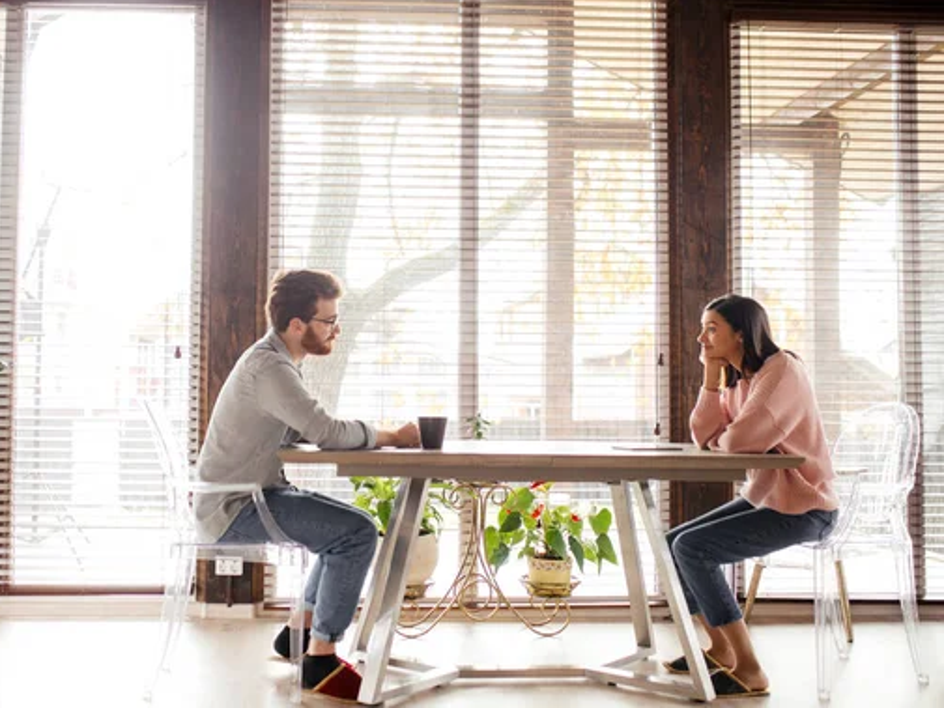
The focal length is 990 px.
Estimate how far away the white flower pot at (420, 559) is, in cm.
361.7
